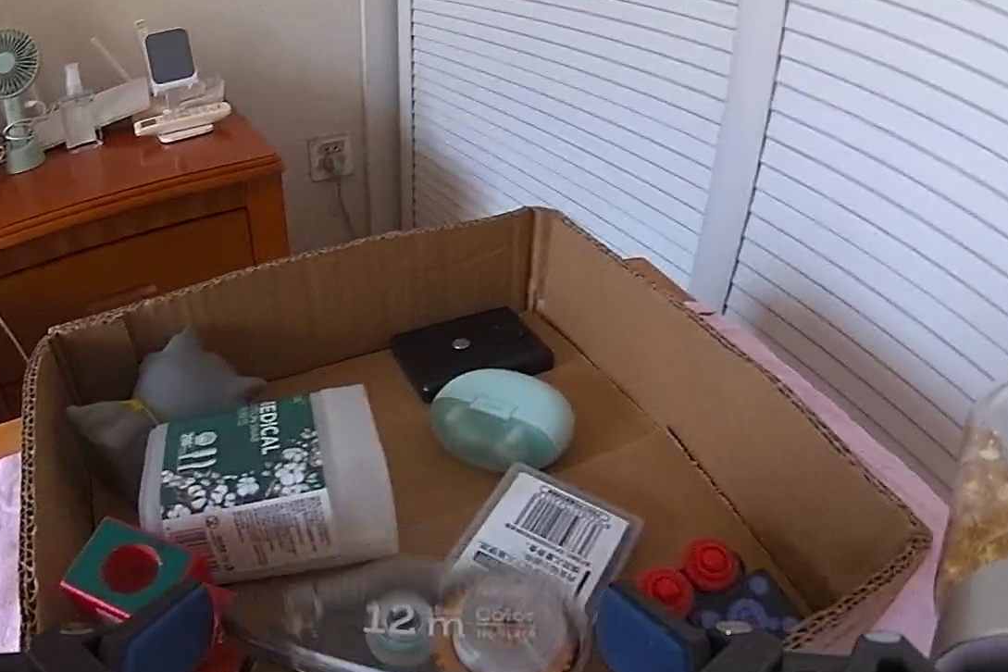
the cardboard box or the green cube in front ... The green cube
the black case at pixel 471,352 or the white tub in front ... The white tub
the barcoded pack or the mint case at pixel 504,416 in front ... The barcoded pack
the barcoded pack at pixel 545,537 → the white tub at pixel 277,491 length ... 9 cm
